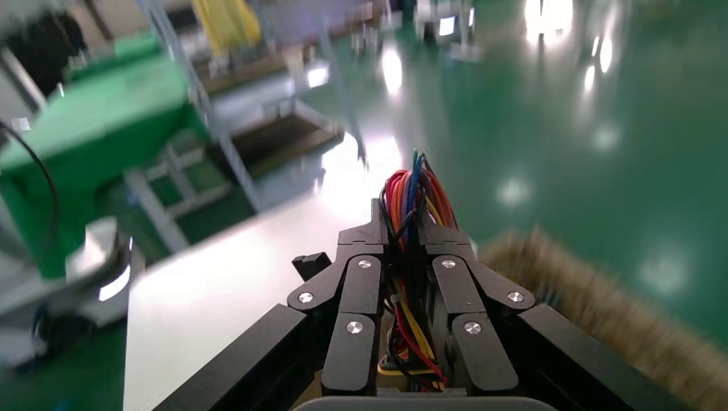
sensor-to-point at (x=626, y=342) distance - 0.22 m.
the point at (x=677, y=256) observed depth - 1.34 m.
camera depth of the point at (x=164, y=182) - 3.04 m.
closer one (the point at (x=693, y=321), the point at (x=627, y=45)) - The point at (x=693, y=321).
depth at the point at (x=344, y=156) - 1.75 m.
range the point at (x=402, y=158) to the point at (x=677, y=256) - 1.43 m.
the point at (x=402, y=158) z distance from camera - 2.41 m.
direct distance the point at (x=693, y=321)–the point at (x=627, y=45) - 2.43 m.
